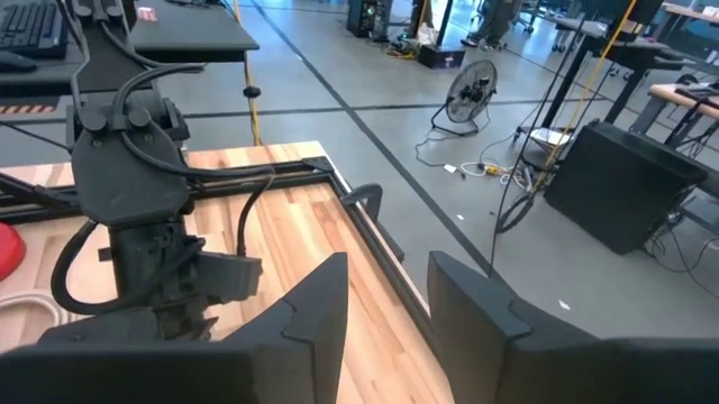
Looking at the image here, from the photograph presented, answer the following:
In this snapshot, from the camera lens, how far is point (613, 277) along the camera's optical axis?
6.506ft

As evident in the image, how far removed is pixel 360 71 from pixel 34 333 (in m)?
3.847

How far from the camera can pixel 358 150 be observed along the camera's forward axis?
8.653ft

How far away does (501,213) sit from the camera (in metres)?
2.278

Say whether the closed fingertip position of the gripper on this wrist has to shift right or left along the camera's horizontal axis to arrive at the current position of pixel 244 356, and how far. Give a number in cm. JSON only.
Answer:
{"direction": "left", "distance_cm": 2.1}

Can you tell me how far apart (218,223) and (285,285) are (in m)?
0.195

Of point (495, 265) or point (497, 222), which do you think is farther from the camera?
point (497, 222)

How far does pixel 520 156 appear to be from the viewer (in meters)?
2.703

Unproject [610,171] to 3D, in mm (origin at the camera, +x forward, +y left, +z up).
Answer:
(2095, -1473, 194)

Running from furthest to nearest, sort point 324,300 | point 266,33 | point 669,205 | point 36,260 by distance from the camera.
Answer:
point 266,33, point 669,205, point 36,260, point 324,300

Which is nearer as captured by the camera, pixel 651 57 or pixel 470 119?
pixel 651 57

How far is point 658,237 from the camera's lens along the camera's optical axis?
2.201 meters

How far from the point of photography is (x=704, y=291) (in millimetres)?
2006

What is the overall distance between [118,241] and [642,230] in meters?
2.506

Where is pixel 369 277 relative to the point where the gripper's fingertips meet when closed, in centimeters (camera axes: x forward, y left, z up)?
(53.6, -1.1, -11.1)

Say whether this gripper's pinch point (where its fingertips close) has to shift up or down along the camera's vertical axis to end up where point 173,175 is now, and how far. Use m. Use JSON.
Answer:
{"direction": "up", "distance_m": 0.037}

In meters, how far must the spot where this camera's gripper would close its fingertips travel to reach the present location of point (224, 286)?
0.220

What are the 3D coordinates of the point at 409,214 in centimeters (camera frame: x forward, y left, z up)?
(215.1, -31.1, -6.1)

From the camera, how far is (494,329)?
66mm

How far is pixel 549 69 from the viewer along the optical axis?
516.6 centimetres

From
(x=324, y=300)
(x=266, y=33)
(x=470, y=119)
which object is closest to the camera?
(x=324, y=300)

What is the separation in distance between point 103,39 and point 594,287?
224.9cm

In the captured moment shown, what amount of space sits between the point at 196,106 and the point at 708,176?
3.215 m

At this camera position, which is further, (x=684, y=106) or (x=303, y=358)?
(x=684, y=106)

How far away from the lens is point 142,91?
29.7cm

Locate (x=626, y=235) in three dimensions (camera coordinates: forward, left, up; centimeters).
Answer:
(210.6, -157.3, -17.9)

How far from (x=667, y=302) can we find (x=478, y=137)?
172.6 cm
